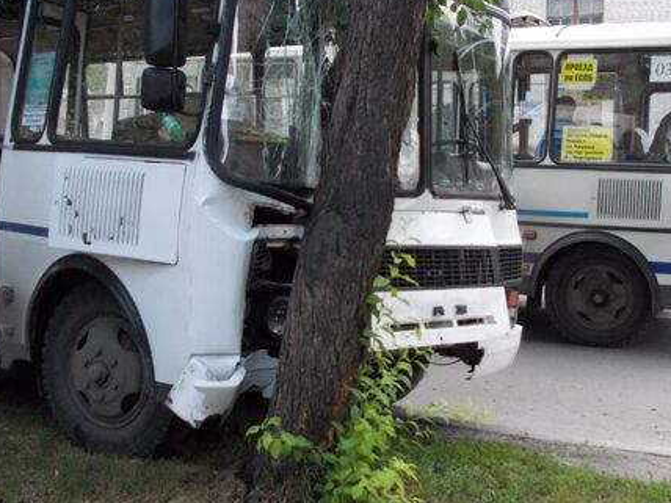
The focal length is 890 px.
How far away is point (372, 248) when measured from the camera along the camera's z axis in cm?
371

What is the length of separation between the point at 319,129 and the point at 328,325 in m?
1.11

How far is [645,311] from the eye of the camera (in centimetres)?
782

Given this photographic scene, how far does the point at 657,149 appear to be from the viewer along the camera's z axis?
25.0ft

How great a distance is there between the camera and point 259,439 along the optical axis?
11.7 ft

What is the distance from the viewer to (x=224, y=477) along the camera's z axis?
4.25 metres

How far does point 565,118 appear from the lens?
813 cm

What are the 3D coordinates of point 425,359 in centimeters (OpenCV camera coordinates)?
(47, 56, 460)

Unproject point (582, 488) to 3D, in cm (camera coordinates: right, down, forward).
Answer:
(116, 111, 418)

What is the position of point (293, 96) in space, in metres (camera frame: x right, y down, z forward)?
(-0.20, -0.74, 4.25)

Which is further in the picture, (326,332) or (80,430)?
(80,430)

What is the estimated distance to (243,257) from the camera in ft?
13.1

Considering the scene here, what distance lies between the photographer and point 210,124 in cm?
400

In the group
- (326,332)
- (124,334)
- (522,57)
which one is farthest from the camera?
(522,57)

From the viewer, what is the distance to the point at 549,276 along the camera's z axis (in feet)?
26.9

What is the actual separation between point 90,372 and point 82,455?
41 centimetres

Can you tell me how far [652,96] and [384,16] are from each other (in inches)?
191

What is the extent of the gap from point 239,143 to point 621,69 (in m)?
4.96

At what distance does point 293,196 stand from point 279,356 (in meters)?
0.75

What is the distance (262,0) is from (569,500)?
2.68m

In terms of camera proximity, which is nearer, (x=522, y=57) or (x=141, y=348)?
(x=141, y=348)

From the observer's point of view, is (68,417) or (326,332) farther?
(68,417)

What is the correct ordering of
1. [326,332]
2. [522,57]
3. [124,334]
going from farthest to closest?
[522,57], [124,334], [326,332]
